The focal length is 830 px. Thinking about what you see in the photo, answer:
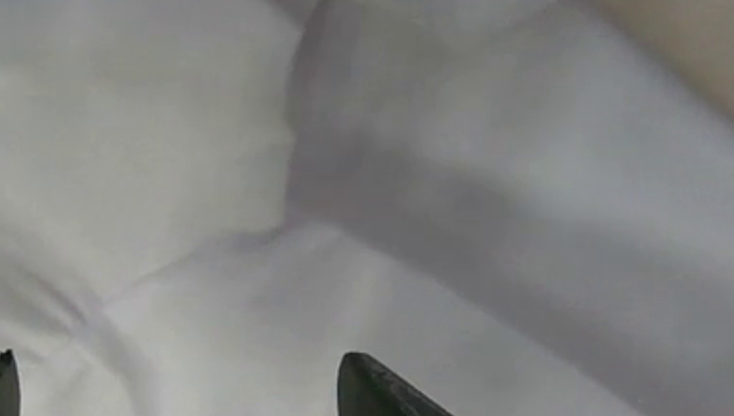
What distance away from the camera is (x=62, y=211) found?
0.215 metres

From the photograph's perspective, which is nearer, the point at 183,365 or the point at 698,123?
the point at 698,123

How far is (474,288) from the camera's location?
0.201 metres

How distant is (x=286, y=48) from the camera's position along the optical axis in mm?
193

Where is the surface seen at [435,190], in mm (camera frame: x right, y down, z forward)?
(15, -4, 198)

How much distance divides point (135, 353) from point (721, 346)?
14.0cm

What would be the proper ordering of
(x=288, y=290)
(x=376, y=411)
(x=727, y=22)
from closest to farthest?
(x=376, y=411) < (x=727, y=22) < (x=288, y=290)

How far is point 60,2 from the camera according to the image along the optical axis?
20.2 cm

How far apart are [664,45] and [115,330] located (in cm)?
14.7

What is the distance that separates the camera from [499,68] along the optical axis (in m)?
0.192

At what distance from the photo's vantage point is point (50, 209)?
216 mm

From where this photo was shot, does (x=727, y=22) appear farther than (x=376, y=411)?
Yes

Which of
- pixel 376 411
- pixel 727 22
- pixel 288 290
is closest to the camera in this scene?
pixel 376 411

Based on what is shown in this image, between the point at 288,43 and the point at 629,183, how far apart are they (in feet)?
0.262

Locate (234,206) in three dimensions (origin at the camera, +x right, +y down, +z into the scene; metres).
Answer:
(-0.034, 0.000, 0.207)

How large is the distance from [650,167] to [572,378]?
0.164 ft

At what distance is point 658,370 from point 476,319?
4.0 centimetres

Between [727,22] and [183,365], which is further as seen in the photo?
[183,365]

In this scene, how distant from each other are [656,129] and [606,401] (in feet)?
0.202

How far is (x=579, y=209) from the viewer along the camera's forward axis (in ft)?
0.637

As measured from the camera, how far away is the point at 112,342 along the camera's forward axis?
21.9 cm

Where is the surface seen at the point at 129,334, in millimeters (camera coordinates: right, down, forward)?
(-65, 35, 218)

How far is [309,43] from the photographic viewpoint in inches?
7.76
